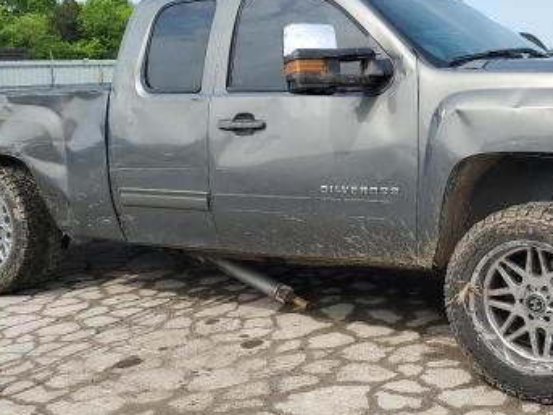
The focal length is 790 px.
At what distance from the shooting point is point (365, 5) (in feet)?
12.2

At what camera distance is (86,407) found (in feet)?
11.4

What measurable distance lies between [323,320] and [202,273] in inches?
58.1

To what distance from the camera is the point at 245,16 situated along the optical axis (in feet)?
13.6

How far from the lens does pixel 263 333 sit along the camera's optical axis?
4245 mm

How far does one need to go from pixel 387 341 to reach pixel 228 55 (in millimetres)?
1671

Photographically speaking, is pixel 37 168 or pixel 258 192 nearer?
pixel 258 192

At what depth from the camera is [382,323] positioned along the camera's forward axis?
4260 mm

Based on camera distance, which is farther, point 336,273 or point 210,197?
point 336,273

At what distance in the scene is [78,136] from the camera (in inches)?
186

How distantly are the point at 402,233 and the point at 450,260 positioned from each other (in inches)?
10.6

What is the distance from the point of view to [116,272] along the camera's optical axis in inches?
233

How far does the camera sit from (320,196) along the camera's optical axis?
3721 millimetres

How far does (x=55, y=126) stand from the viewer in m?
4.86

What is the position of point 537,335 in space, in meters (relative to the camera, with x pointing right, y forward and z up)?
(1.07, 3.15, -0.52)

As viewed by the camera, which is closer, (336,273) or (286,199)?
(286,199)

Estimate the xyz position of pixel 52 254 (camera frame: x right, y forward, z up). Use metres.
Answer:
(-1.43, 5.31, -0.30)

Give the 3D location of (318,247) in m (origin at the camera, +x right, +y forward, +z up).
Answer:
(0.21, 3.85, -0.20)

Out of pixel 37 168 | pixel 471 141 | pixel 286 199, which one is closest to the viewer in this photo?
pixel 471 141

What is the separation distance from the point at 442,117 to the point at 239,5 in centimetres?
142

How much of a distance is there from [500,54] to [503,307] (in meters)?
1.38

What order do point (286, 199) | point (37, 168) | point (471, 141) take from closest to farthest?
1. point (471, 141)
2. point (286, 199)
3. point (37, 168)

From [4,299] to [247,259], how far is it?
71.1 inches
